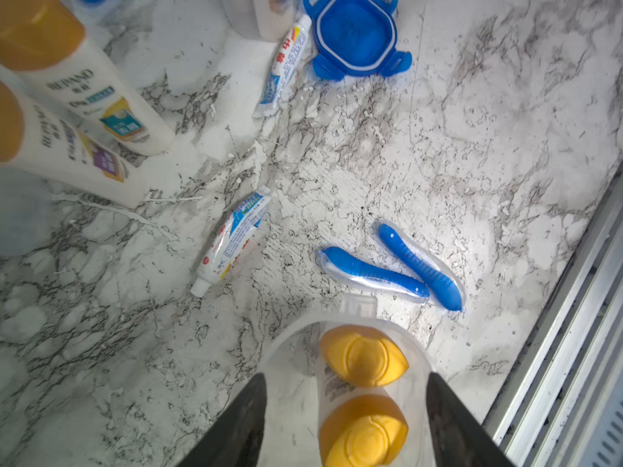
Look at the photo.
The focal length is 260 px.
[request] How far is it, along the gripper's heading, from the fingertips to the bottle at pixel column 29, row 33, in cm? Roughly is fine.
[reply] 8
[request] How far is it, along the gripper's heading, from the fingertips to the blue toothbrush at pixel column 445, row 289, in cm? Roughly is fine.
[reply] 13
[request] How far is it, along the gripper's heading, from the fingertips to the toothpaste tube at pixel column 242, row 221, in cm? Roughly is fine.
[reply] 14
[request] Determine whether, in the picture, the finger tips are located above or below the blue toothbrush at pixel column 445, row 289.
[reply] below
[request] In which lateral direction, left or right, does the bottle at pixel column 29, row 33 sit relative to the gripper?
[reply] left
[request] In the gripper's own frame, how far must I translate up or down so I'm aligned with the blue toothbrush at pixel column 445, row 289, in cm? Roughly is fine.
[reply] down: 5
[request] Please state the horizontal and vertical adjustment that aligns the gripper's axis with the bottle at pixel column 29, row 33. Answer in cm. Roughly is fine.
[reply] left: 14, up: 11
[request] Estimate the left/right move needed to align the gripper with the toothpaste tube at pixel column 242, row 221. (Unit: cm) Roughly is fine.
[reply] left: 8
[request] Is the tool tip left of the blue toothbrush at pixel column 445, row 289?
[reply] yes
